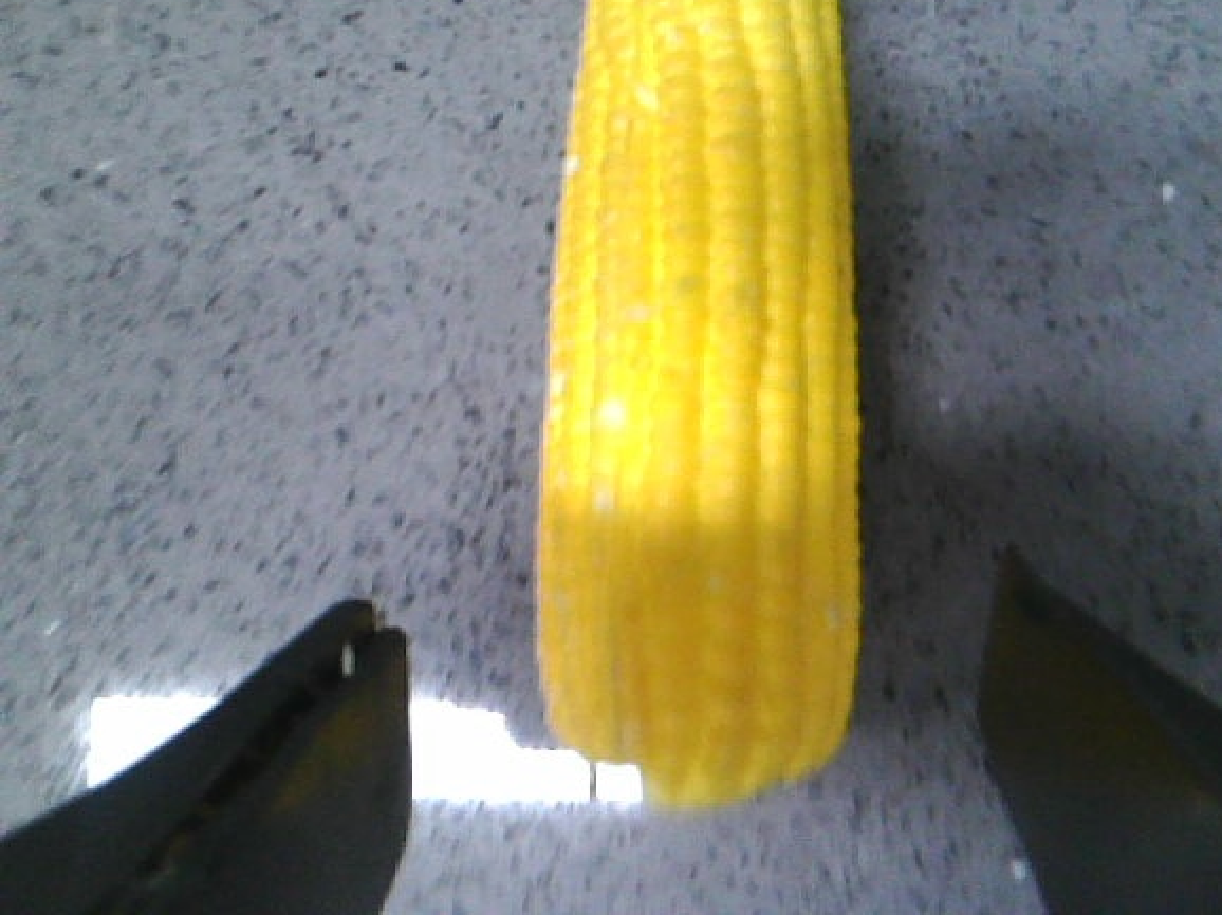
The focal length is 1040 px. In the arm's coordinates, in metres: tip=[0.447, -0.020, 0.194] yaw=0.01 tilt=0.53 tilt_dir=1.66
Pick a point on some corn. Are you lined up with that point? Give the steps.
Corn: at (698, 588)
Where the gripper would land: (705, 647)
Gap right in the picture ≈ -0.001 m
Gap up in the picture ≈ 0.008 m
Picture right, in the arm's axes = (cos(yaw), sin(yaw)) = (cos(0.01), sin(0.01)) = (1.000, 0.010)
Picture up, in the arm's axes = (-sin(yaw), cos(yaw)) = (-0.010, 1.000)
Move = gap right × picture right + gap up × picture up = -0.001 × (1.000, 0.010) + 0.008 × (-0.010, 1.000) = (-0.001, 0.008) m
New position = tip + move = (0.447, -0.020) + (-0.001, 0.008) = (0.446, -0.012) m
Length of the move = √((-0.001)² + 0.008²) = 0.008 m
Lined up (within 0.02 m)? 0.008 < 0.02, so yes
